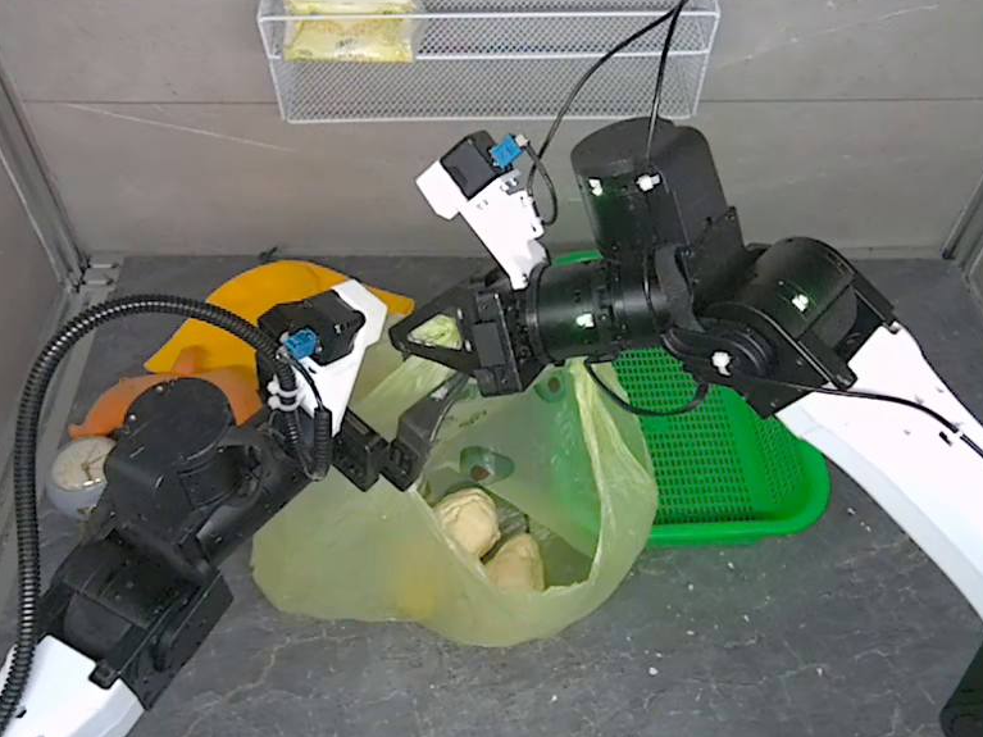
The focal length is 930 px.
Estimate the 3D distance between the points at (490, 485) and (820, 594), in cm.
35.3
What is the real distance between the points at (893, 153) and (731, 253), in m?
0.77
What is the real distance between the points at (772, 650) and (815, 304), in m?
0.56
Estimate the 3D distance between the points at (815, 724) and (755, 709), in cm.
5.4
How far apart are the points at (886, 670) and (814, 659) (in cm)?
6.6
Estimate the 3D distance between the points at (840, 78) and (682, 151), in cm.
71.0
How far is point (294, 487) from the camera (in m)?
0.57
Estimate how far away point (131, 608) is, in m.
0.49
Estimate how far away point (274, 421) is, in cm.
55.4
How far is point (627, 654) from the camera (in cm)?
89.8
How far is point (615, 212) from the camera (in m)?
0.48
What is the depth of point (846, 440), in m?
0.46
